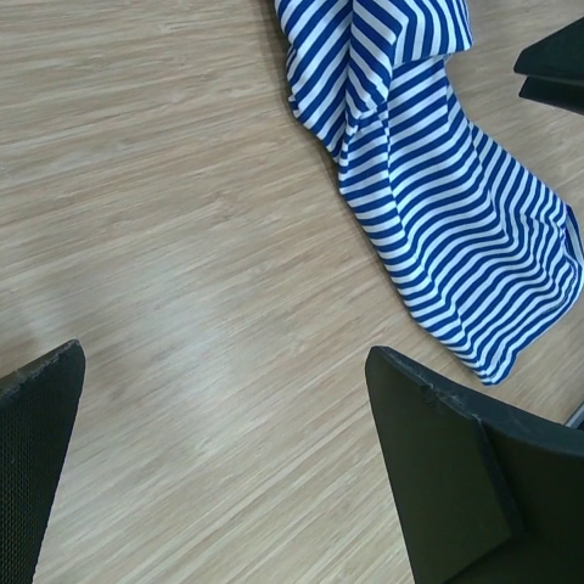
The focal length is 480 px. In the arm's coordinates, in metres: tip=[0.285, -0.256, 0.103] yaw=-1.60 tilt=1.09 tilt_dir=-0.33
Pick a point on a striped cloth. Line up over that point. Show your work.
Striped cloth: pixel (477, 243)
Where the gripper would land: (138, 355)
Error right in the picture ≈ 0.234 m
Error up in the picture ≈ 0.077 m
Picture right, in the arm's axes = (cos(yaw), sin(yaw)) = (cos(-1.60), sin(-1.60)) = (-0.029, -1.000)
Picture up, in the arm's axes = (-sin(yaw), cos(yaw)) = (1.000, -0.029)
Move = error right × picture right + error up × picture up = 0.234 × (-0.029, -1.000) + 0.077 × (1.000, -0.029) = (0.070, -0.236) m
New position = tip + move = (0.285, -0.256) + (0.070, -0.236) = (0.355, -0.492) m
Length of the move = √(0.070² + (-0.236)²) = 0.246 m
Lined up before the move (within 0.02 m)? 0.246 ≥ 0.02, so no
